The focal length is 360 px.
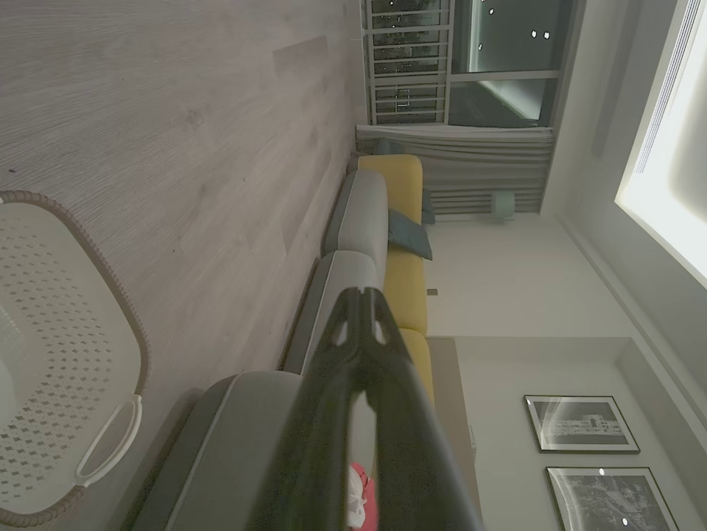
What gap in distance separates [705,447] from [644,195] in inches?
88.05

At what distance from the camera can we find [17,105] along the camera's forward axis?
0.469 m

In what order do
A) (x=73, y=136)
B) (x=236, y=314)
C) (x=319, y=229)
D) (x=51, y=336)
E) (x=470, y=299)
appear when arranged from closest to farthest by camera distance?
1. (x=51, y=336)
2. (x=73, y=136)
3. (x=236, y=314)
4. (x=319, y=229)
5. (x=470, y=299)

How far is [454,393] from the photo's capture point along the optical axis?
2480 millimetres

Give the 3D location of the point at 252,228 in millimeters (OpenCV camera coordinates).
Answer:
(-343, -128, 1236)

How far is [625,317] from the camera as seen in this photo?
9.486ft

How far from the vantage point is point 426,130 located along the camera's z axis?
12.865 feet

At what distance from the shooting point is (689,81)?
2666 mm

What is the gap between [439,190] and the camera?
4.258 m

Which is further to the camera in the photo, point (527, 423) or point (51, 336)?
point (527, 423)

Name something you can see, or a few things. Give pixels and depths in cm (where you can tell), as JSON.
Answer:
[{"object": "basket", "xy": [34, 295], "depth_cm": 44.7}, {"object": "seat", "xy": [226, 442], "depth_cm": 70.5}, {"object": "window", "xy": [491, 60]}]

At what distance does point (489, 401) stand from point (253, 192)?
232.5 centimetres

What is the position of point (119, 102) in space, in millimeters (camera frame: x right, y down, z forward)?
(-423, -294, 646)

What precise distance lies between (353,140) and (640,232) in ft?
9.459

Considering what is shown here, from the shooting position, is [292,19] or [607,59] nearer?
[292,19]

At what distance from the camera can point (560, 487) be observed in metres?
2.131

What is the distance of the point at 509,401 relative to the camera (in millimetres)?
2642

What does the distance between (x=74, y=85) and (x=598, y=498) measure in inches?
114.88
